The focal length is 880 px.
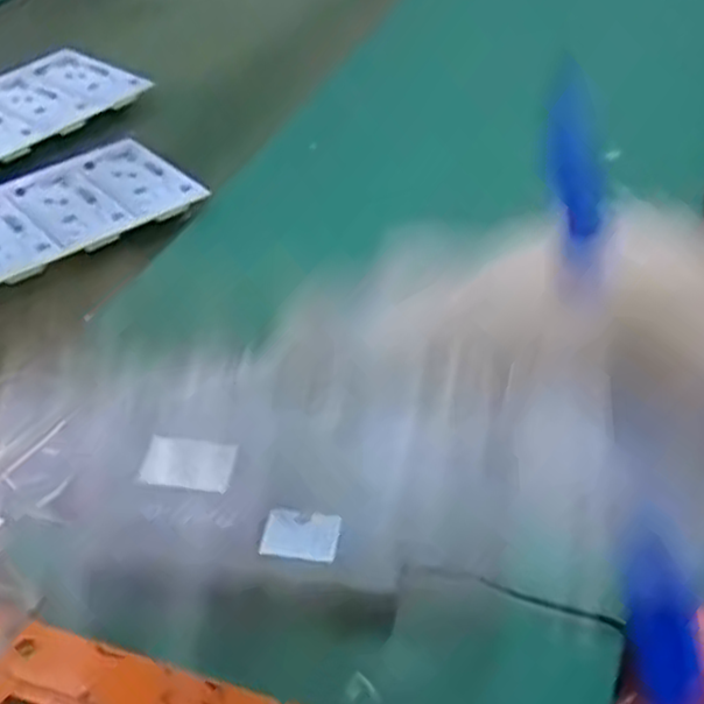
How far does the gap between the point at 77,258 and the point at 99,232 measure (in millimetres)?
24

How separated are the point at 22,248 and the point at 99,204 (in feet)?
0.213

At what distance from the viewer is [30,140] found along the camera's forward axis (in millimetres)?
740

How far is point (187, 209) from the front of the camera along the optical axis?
0.662 m

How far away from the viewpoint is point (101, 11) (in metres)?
0.951

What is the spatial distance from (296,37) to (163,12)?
0.176 m

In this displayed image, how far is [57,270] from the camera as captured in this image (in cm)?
61.9

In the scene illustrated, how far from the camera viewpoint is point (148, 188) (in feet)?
2.190

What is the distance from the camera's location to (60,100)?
78.6cm

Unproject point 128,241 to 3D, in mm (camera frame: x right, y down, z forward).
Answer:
(-160, -79, 644)

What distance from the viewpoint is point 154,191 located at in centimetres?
66.5

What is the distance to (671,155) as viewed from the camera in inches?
38.41

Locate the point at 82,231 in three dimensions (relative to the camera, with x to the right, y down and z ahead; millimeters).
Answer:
(-188, -84, 627)

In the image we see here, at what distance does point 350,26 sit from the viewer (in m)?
0.888

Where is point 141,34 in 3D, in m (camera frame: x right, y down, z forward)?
(-0.216, -0.327, 0.929)
